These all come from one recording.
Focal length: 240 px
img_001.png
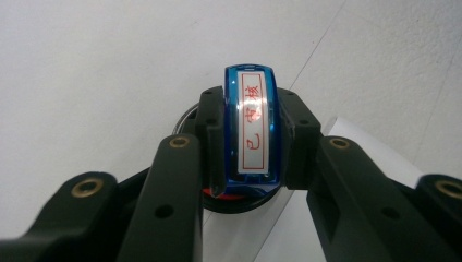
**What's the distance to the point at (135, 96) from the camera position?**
154mm

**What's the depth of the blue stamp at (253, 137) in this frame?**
96mm

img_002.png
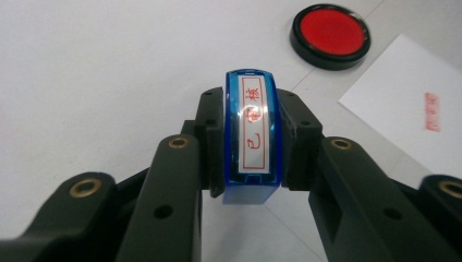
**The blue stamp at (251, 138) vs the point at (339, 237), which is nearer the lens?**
the point at (339, 237)

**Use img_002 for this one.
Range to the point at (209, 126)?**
86mm

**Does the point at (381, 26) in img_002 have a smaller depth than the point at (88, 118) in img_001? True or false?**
false

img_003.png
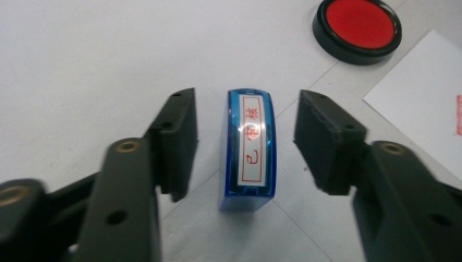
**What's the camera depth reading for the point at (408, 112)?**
170mm

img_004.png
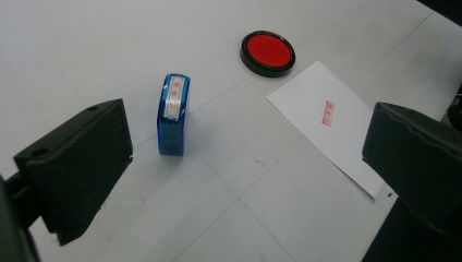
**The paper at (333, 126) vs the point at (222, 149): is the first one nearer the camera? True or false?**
false

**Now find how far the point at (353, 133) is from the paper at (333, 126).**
25mm

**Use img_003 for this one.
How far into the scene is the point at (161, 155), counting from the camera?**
81mm

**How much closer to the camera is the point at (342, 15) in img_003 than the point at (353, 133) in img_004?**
76mm

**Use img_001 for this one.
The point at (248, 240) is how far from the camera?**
128mm

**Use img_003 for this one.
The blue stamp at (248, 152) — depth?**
92mm

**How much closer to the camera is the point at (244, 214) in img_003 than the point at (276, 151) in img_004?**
99mm

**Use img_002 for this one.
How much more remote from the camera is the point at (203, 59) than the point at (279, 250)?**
61mm

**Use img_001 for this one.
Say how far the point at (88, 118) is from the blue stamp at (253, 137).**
113mm

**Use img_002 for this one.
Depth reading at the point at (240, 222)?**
144mm

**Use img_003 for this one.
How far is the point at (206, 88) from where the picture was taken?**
165mm

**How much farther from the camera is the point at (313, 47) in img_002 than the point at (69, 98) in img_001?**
41mm

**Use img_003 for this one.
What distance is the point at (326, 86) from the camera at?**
174mm

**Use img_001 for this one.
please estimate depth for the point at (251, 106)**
98mm

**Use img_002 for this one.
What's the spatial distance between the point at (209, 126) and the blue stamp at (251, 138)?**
19mm

